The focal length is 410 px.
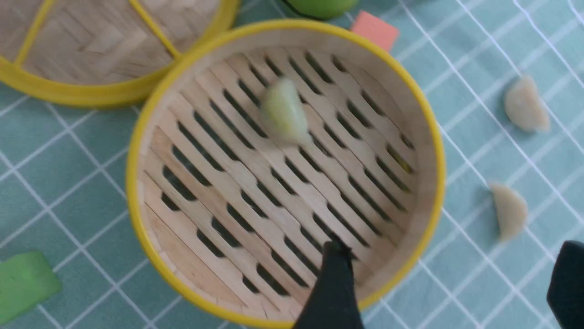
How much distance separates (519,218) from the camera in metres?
0.379

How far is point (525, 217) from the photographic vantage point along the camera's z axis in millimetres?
380

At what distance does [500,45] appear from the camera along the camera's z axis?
41.4 cm

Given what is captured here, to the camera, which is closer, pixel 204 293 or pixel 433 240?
pixel 204 293

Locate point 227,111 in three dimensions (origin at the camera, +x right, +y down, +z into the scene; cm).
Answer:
(-5.0, -4.3, 30.5)

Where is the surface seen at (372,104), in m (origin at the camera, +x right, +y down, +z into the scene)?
(0.062, -0.051, 0.327)

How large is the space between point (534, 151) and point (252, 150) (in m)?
0.283

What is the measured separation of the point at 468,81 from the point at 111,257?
14.01 inches

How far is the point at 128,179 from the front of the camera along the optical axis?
0.258 m

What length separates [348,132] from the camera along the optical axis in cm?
32.3

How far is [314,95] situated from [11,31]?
0.740 feet

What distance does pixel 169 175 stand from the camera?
0.995 feet

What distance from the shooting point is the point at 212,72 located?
1.016ft

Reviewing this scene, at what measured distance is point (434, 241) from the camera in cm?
37.4

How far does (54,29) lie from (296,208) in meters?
0.222

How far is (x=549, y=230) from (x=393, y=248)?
193 millimetres

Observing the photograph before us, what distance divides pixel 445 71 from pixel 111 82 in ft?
0.980

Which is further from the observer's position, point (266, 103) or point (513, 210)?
point (513, 210)

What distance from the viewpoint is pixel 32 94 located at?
30.1cm

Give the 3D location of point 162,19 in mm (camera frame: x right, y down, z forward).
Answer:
(-103, -117, 322)
